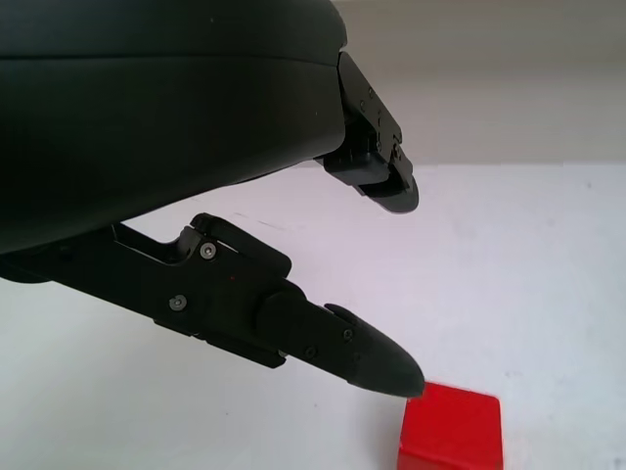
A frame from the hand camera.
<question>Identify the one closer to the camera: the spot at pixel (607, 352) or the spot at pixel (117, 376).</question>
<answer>spot at pixel (607, 352)</answer>
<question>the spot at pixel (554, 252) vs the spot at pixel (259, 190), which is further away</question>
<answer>spot at pixel (259, 190)</answer>
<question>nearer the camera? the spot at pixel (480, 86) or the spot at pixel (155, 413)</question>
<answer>spot at pixel (155, 413)</answer>
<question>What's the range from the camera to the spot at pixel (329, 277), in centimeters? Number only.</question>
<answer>28.7</answer>
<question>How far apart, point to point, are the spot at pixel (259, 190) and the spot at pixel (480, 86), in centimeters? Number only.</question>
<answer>22.4</answer>
